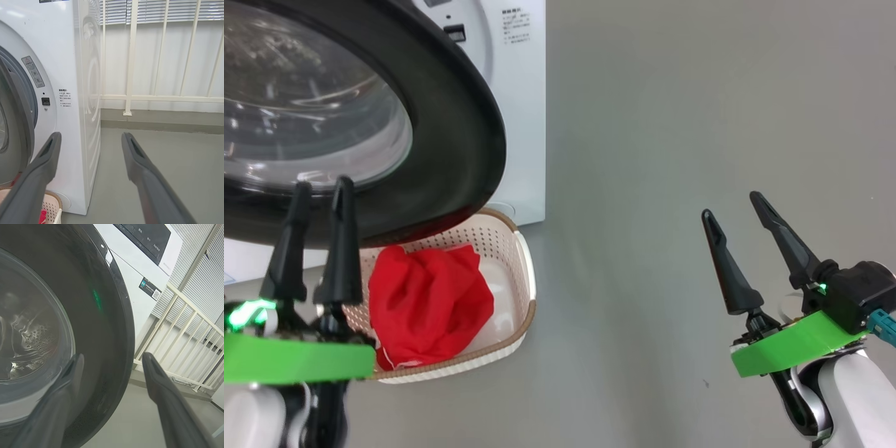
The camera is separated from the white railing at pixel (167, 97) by 1.338m.
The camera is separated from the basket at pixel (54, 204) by 0.486m.
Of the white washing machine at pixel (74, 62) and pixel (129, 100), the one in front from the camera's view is the white washing machine at pixel (74, 62).
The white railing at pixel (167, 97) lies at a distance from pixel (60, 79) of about 1.124m.
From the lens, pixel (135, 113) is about 1.453m away.
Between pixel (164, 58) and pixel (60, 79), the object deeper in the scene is pixel (164, 58).
